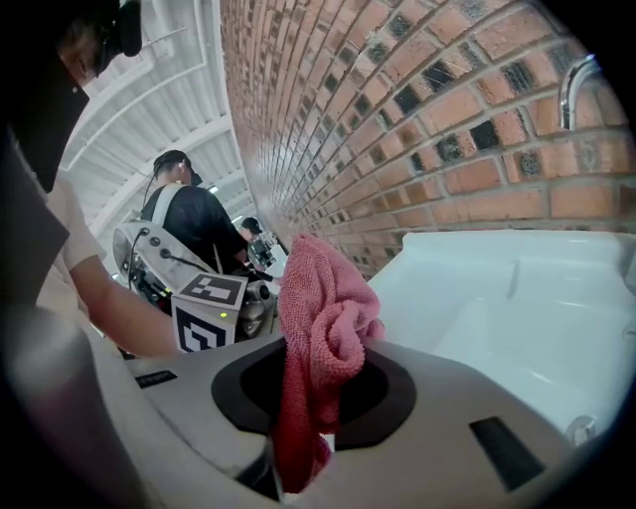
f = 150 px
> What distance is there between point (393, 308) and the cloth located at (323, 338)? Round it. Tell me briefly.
Estimated: 26 cm.
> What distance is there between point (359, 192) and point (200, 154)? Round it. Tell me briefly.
Estimated: 290 cm.
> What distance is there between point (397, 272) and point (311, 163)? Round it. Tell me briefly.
Estimated: 57 cm.
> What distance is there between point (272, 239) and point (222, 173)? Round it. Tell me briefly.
Estimated: 191 cm.
